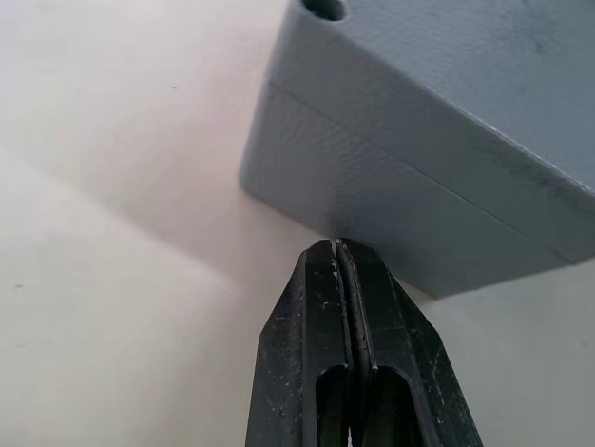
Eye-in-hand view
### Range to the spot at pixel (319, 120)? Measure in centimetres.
The depth is 6.5 cm.

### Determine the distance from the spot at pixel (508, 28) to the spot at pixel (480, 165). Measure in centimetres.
Around 3.2 cm.

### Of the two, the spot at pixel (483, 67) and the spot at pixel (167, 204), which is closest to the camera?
It's the spot at pixel (483, 67).

